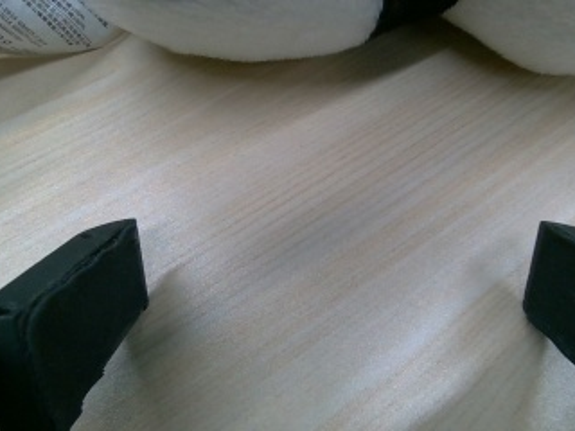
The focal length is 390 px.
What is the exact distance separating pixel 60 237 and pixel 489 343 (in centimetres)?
11.3

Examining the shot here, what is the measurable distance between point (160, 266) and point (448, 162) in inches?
3.39

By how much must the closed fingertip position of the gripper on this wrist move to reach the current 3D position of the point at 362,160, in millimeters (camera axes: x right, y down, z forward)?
(9, -24, 1)

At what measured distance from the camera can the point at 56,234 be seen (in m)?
0.107

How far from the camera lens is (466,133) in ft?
0.386

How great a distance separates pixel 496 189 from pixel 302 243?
58mm

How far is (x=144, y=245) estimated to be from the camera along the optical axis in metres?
0.105

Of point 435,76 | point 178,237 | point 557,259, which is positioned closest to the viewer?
point 557,259

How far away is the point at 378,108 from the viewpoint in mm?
123

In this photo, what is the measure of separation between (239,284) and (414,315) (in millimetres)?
44

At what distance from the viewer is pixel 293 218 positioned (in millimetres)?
107

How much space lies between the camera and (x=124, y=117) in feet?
0.408

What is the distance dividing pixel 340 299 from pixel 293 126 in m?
0.055

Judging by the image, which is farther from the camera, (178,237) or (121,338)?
(178,237)

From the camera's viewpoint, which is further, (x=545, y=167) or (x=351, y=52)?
(x=351, y=52)

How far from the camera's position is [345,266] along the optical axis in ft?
0.330

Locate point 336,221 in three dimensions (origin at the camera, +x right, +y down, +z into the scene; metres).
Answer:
(0.014, 0.002, 0.106)

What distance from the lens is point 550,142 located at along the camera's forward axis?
0.378 ft

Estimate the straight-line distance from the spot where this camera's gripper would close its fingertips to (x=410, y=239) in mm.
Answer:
22

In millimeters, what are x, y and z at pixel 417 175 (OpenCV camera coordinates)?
(38, -12, 112)

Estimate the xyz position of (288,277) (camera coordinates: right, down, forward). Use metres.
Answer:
(0.000, 0.016, 0.100)

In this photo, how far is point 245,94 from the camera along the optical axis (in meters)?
0.127

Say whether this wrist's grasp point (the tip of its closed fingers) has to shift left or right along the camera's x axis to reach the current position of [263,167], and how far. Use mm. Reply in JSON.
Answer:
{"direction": "left", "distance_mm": 20}

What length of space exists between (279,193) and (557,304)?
0.231 ft

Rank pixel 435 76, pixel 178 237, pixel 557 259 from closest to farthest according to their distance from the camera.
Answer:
pixel 557 259
pixel 178 237
pixel 435 76

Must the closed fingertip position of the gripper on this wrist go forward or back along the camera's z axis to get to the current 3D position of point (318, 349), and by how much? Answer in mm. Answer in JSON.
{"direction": "back", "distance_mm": 21}
